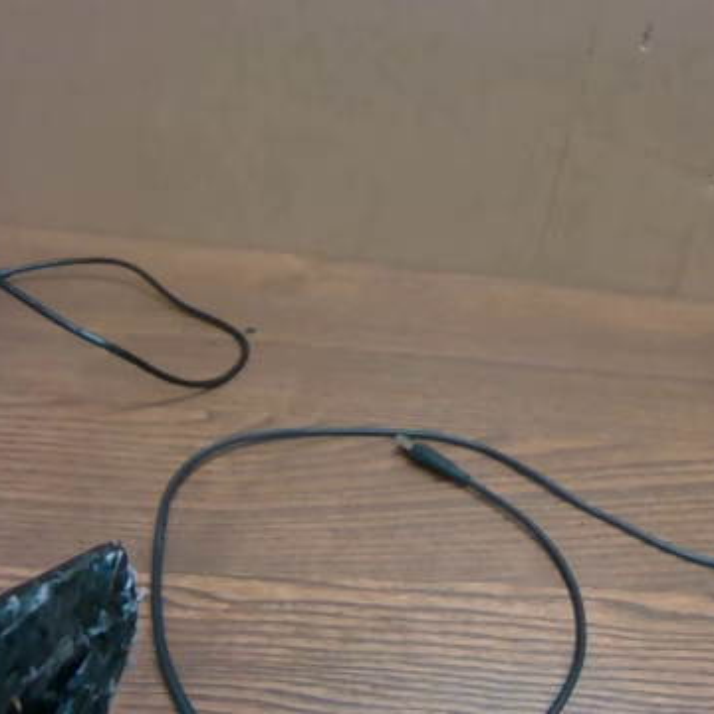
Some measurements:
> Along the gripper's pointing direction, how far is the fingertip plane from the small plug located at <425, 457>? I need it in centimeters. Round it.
That'd be 24 centimeters.
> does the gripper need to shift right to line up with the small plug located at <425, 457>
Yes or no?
no
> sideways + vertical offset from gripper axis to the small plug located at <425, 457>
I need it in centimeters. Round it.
Move 2 centimeters left and 14 centimeters down.
